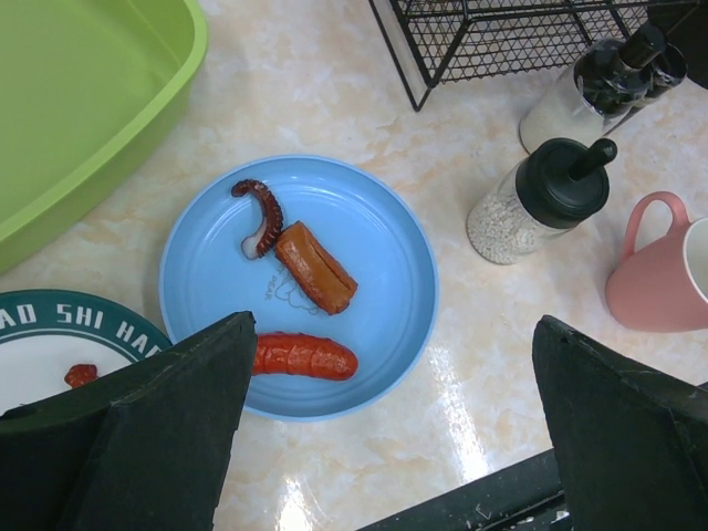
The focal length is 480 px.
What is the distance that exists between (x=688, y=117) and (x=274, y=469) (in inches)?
22.47

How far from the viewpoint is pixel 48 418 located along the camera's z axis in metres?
0.072

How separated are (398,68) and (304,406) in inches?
12.60

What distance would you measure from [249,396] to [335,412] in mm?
59

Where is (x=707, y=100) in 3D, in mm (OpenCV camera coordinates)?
(423, -198, 536)

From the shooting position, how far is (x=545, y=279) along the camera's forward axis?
16.46 inches

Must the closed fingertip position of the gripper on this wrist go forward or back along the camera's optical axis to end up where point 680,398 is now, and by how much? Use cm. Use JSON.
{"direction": "back", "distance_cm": 7.0}

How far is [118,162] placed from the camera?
31.4 centimetres

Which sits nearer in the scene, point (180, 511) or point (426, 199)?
point (180, 511)

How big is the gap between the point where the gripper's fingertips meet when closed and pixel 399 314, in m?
0.228

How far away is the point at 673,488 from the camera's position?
0.235 feet

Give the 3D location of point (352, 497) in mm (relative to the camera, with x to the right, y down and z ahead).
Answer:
(-1, 163, 335)

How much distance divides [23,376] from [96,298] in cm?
6.4

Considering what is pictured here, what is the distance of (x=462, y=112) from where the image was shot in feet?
1.496

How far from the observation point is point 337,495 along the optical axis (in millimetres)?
334

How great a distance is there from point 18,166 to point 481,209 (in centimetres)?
34.9

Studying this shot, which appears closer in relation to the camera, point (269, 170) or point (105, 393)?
point (105, 393)

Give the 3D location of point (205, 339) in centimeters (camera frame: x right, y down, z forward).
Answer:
(-3.7, 1.8, 12.1)

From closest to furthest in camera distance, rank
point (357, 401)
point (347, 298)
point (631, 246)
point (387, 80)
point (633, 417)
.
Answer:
point (633, 417) < point (357, 401) < point (347, 298) < point (631, 246) < point (387, 80)

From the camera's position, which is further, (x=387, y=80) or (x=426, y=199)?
(x=387, y=80)

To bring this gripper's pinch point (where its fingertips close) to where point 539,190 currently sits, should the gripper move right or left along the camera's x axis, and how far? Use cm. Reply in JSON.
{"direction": "right", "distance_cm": 11.5}

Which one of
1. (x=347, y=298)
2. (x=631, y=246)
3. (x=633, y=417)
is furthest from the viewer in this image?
(x=631, y=246)

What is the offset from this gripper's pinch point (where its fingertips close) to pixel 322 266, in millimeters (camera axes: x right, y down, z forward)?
(-34, -19, 211)

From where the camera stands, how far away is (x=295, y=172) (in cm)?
38.2

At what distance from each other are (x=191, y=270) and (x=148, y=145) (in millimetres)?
91

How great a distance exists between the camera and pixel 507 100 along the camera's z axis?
1.549 ft

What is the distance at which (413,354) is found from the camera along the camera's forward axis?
1.154 feet
